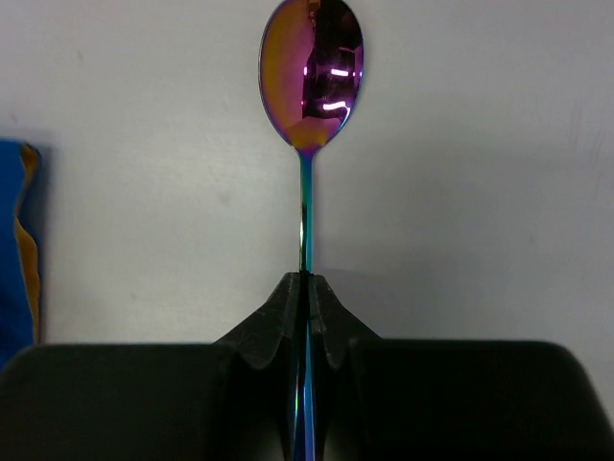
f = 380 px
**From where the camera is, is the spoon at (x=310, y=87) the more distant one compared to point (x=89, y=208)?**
No

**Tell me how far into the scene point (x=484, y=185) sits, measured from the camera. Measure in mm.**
It's about 152 millimeters away.

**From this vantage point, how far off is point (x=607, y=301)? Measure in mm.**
Roughly 154 millimeters.

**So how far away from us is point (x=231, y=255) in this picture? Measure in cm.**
Point (x=231, y=255) sits about 16.1 centimeters away.

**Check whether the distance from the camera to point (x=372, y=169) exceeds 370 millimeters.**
No

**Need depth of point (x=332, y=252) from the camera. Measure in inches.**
Point (x=332, y=252) sits about 6.2 inches away.

